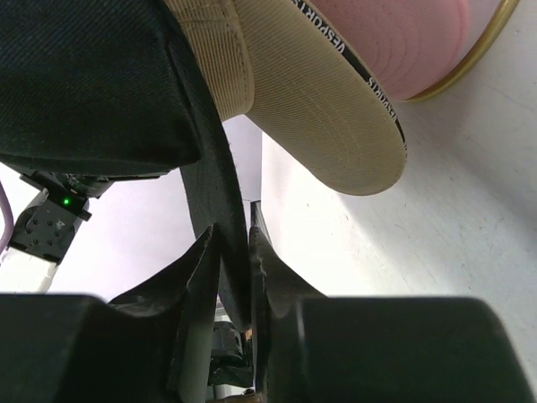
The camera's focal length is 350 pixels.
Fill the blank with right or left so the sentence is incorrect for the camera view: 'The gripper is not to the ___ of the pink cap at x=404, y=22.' Left
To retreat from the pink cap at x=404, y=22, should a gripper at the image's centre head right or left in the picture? Left
